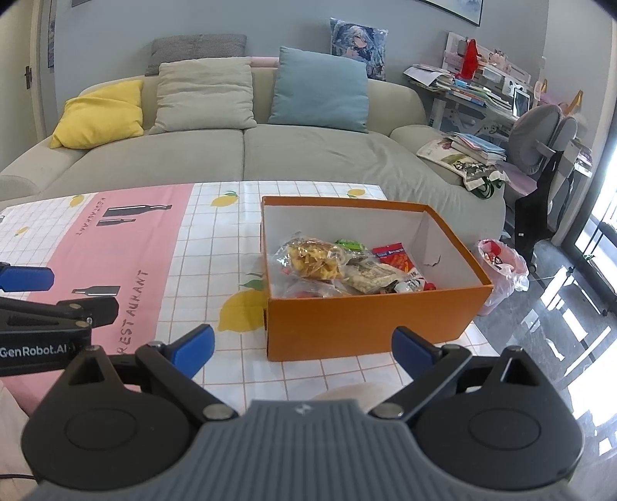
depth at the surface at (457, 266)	40.6 centimetres.
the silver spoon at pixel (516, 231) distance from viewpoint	Silver spoon not found.
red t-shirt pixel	No red t-shirt in view.
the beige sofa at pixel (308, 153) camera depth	89.5 centimetres.
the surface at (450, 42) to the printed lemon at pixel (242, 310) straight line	190.9 centimetres.
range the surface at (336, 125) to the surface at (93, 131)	105.5 centimetres.
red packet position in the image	(395, 256)
